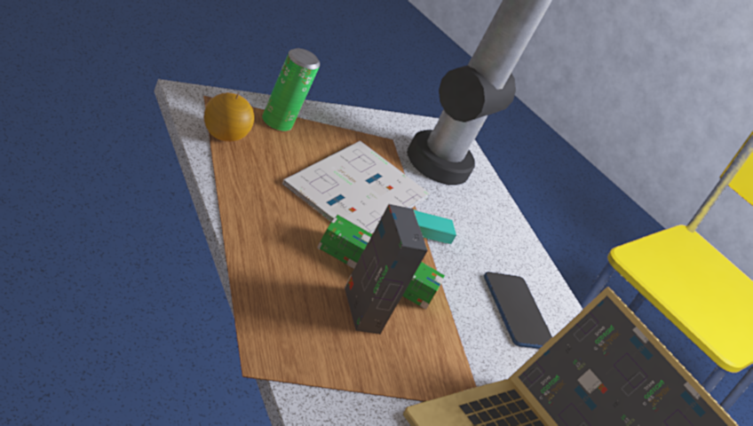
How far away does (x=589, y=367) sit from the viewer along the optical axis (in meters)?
1.570

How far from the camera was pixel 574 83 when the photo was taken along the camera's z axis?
4.365 metres

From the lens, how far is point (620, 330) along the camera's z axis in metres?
1.567

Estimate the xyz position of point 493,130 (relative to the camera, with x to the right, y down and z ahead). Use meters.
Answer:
(0.431, -0.303, 4.253)

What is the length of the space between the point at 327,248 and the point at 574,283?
6.956 feet

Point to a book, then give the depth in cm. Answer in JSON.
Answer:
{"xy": [355, 186], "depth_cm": 183.5}

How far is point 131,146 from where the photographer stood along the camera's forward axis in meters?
3.292

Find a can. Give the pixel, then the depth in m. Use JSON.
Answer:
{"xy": [290, 90], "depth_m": 1.837}

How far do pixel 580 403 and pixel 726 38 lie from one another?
267.0cm

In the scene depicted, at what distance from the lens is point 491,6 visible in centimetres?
456.6

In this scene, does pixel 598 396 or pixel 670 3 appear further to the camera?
pixel 670 3

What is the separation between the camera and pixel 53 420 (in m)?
2.442

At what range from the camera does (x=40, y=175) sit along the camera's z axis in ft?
9.963

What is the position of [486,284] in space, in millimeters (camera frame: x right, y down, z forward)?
(170, 111, 1792)

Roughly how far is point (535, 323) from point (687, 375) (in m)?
0.296

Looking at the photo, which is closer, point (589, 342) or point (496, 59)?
point (589, 342)

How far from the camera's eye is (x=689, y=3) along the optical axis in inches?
157.12

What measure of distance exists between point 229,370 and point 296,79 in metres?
1.129
